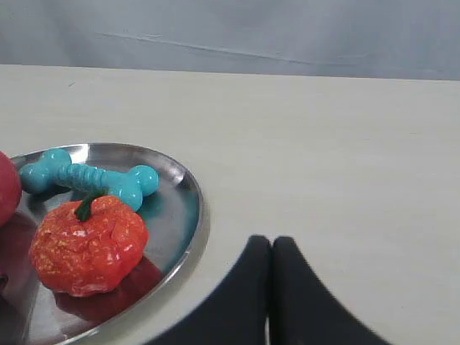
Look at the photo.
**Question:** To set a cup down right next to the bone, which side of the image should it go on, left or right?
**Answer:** left

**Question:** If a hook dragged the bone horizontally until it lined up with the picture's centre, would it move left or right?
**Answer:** right

